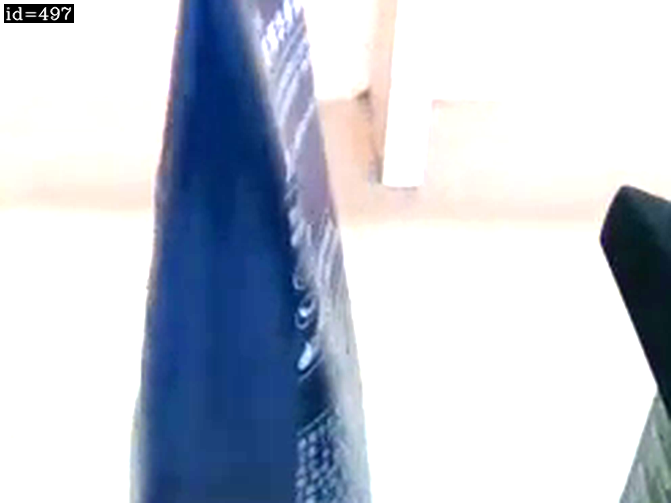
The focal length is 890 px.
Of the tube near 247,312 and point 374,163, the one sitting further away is point 374,163.
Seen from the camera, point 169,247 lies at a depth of 11 cm.
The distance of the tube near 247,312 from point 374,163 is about 34 cm.
